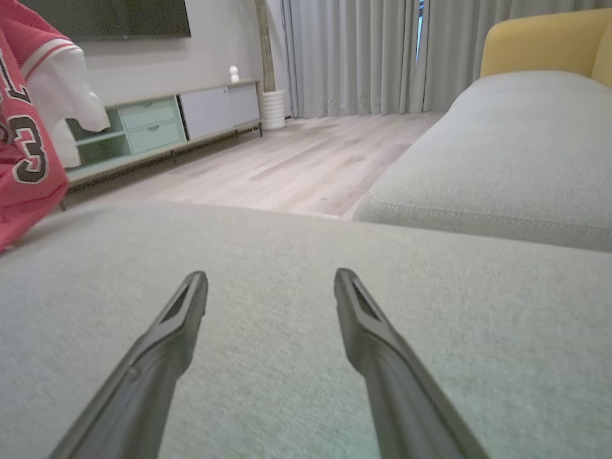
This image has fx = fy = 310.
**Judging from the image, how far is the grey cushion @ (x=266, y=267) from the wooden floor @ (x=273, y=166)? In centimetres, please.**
185

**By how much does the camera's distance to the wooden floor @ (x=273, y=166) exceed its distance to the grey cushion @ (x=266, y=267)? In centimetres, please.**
179

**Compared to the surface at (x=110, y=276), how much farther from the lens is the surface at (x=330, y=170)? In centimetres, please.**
158

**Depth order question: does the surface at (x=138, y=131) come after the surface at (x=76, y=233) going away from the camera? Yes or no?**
Yes

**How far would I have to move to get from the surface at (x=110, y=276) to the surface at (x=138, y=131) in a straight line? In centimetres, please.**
204

